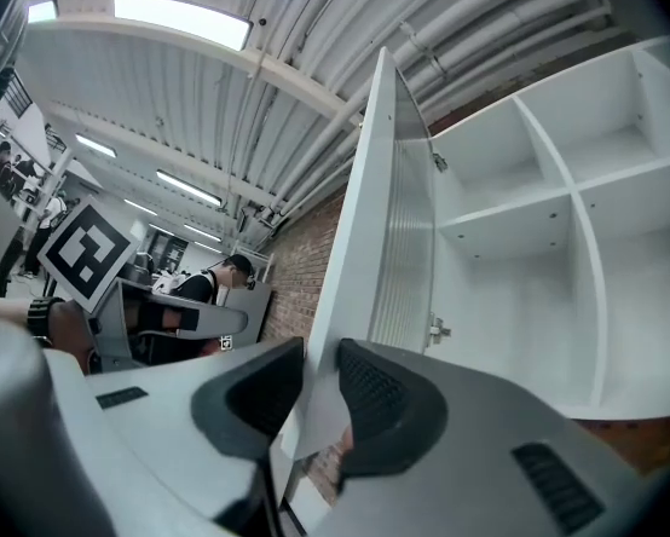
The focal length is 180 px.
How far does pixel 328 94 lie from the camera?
0.996m

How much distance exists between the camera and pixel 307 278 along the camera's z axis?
153.2 centimetres

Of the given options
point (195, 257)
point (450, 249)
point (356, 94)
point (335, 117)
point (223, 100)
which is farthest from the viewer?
point (195, 257)

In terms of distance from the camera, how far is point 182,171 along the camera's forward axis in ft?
6.826

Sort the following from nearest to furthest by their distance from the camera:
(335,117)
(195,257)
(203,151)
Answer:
(335,117) < (203,151) < (195,257)

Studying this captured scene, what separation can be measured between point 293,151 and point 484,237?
1.973 metres

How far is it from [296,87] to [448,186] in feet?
3.994

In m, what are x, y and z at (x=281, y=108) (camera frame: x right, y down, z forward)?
(-0.465, -1.409, 1.219)

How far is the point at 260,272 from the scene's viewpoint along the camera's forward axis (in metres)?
3.004

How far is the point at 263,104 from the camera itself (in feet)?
3.860

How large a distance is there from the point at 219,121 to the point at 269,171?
85.5 cm

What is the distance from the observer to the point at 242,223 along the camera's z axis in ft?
10.149

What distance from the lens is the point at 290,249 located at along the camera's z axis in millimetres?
2196

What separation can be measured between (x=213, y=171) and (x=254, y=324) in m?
2.240

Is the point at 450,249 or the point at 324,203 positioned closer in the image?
the point at 450,249

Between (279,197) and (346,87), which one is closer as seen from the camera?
(346,87)

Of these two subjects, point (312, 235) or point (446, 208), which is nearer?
point (446, 208)

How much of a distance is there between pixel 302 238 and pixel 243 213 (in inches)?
65.44

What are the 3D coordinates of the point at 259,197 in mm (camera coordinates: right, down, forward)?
(-1148, -1066, 2504)

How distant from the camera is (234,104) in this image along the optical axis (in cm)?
119.0

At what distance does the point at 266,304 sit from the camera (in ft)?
6.642

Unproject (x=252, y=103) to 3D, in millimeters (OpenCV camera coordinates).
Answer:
(-733, -1468, 1158)

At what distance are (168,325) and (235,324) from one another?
6.5cm
